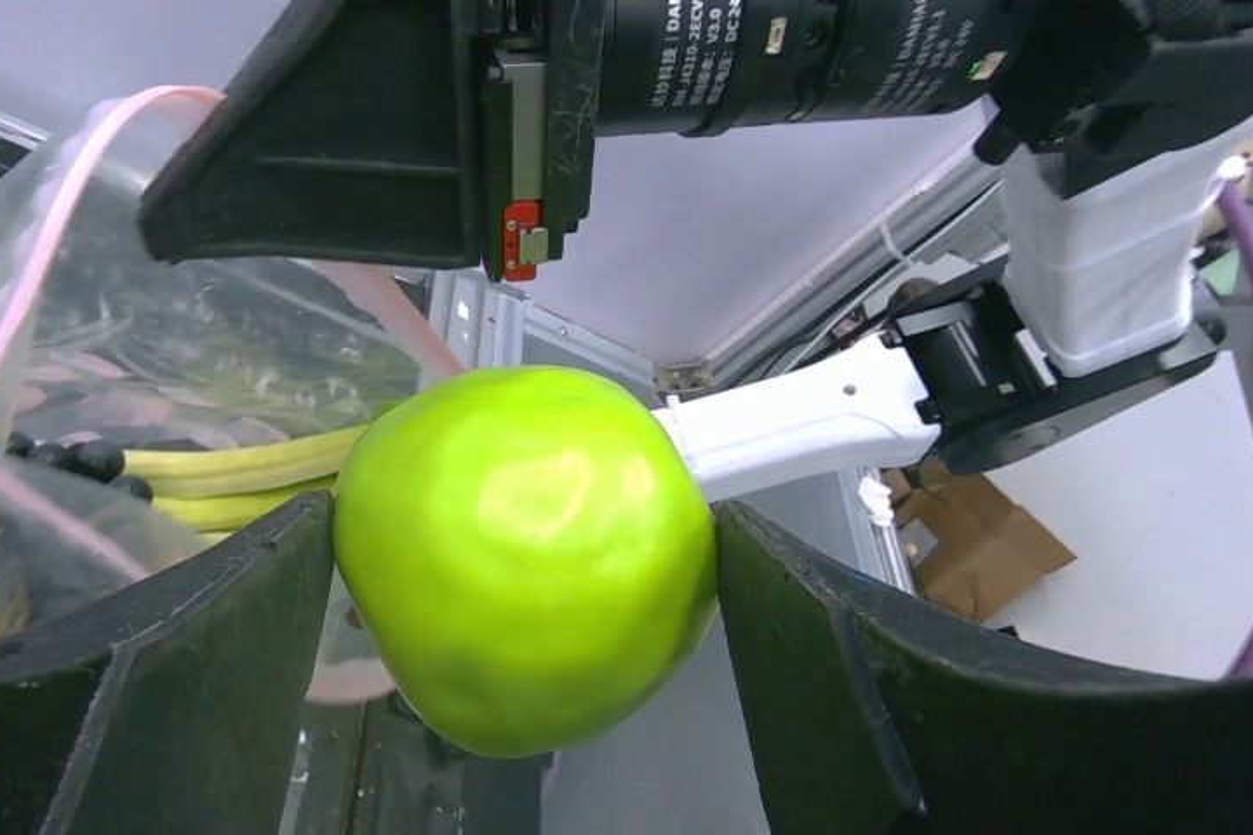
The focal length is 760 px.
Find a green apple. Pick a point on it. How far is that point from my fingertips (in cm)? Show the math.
Where the fingertips would meet: at (522, 514), depth ≈ 14.9 cm
Green apple: at (524, 548), depth ≈ 12.5 cm
Forward = object depth - fingertip depth = 12.5 - 14.9 = -2.4 cm
Right of the fingertips ≈ 0.1 cm
Down from the fingertips ≈ 0.3 cm
Total distance = sqrt(forward^2 + right^2 + down^2) = sqrt((-2.4)^2 + 0.1^2 + 0.3^2) = 2.4 cm
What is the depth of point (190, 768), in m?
0.085
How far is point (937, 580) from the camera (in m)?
1.856
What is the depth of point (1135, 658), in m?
1.521
